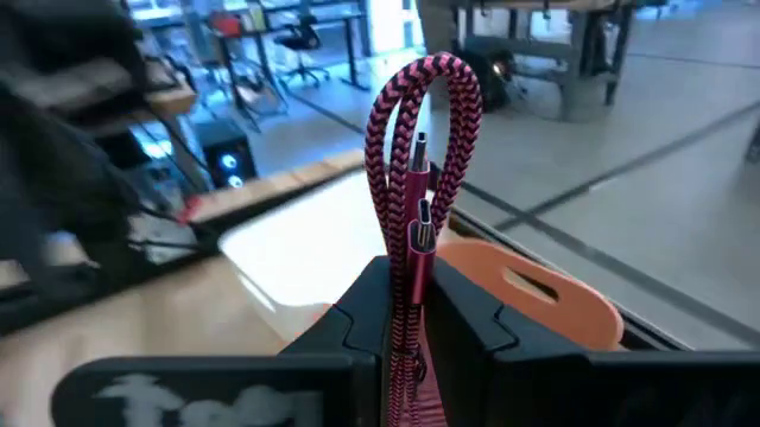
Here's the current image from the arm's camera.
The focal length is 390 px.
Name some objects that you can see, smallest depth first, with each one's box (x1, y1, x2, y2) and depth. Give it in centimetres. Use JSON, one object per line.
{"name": "wooden workbench", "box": [0, 151, 362, 427], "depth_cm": 40.7}
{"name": "black computer tower", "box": [196, 117, 258, 189], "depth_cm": 197.5}
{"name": "wooden workbench", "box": [457, 0, 635, 121], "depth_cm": 307.4}
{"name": "black office chair", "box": [274, 15, 330, 87], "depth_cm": 444.3}
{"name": "black desk", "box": [213, 13, 369, 120], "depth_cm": 464.3}

